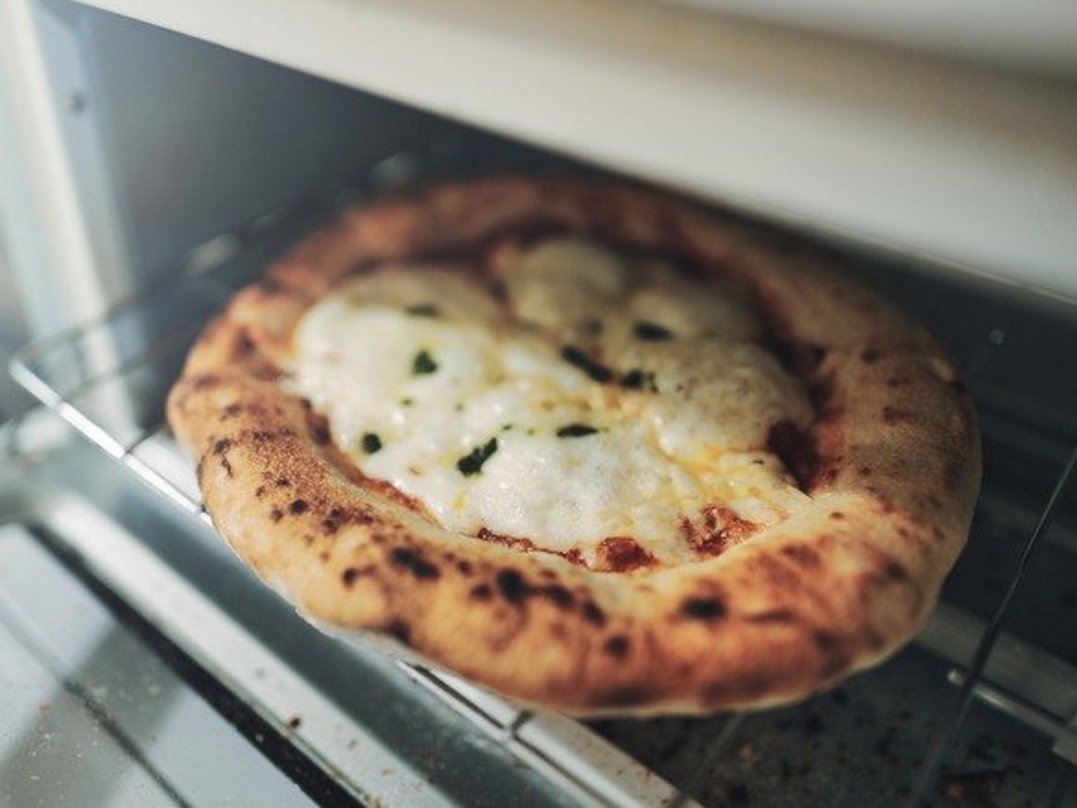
How far apart, point to point, are the pizza at pixel (583, 449) and the pizza crust at pixel (550, 600)?
A: 6.8 centimeters
B: 3.9 centimeters
Answer:
A
Looking at this picture, how long is the pizza at pixel (583, 449)?
A: 23.0 centimeters
B: 14.4 centimeters
Answer:
A
Along its longest axis, how long is the pizza crust at pixel (550, 600)?
A: 9.9 centimeters
B: 20.7 centimeters
Answer:
B
